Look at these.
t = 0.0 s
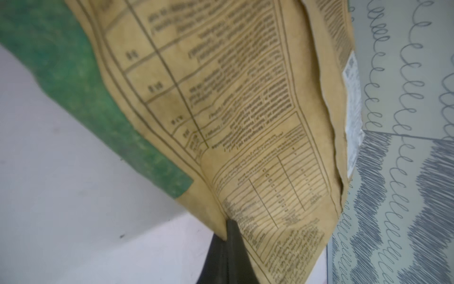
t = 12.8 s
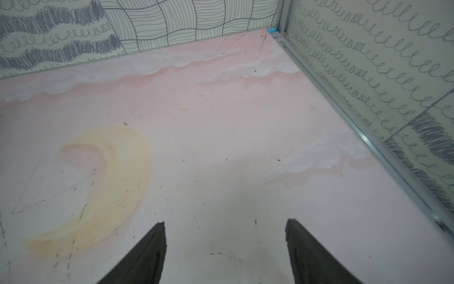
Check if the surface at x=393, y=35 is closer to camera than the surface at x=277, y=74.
yes
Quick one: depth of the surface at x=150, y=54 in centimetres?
35.7 centimetres
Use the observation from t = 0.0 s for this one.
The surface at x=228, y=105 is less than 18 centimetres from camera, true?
yes
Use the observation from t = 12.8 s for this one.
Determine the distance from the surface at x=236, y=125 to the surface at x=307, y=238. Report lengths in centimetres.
17.4 centimetres
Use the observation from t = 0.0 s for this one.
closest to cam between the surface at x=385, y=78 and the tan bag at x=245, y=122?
the tan bag at x=245, y=122
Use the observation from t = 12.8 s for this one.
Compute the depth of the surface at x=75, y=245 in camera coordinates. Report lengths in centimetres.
16.1 centimetres
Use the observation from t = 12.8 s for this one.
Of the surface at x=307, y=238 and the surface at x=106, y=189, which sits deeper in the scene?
the surface at x=106, y=189
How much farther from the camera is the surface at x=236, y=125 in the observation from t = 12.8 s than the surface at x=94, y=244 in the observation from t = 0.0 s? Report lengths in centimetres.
15.1 centimetres
